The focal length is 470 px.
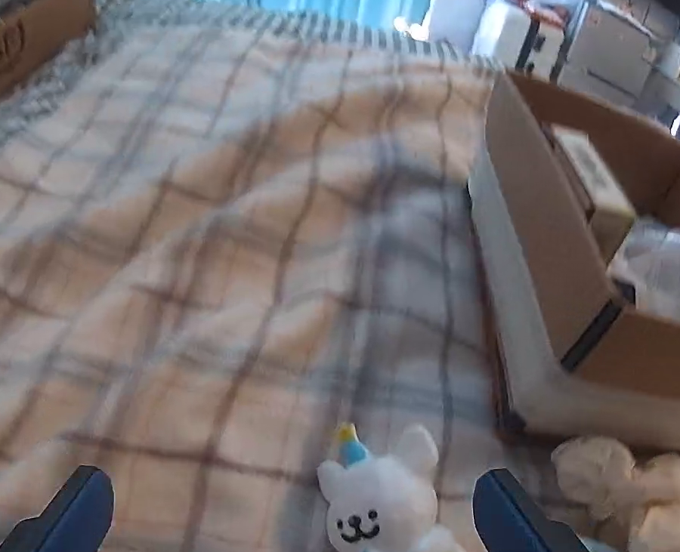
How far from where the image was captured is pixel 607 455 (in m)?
0.172

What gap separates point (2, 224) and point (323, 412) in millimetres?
214

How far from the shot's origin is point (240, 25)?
483 millimetres

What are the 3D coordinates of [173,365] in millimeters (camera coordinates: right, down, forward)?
(-70, 37, 184)

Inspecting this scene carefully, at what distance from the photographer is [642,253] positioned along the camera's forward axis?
0.756 ft

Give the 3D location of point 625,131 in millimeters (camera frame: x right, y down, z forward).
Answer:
(222, -119, 299)

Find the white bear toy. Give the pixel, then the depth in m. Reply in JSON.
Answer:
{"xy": [389, 540], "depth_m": 0.137}

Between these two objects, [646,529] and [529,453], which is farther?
[529,453]

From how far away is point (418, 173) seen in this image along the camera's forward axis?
337 mm

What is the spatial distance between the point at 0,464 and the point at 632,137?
1.430 feet

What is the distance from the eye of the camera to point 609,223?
19.1 centimetres

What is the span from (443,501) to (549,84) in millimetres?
281

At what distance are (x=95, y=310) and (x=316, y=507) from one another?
0.430 feet

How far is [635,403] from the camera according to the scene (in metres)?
0.175

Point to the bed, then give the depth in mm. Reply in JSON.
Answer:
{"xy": [83, 279], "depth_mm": 213}

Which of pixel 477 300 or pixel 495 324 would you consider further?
pixel 477 300

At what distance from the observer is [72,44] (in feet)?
1.453

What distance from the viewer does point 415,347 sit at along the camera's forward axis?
236 mm

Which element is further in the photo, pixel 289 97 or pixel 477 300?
pixel 289 97
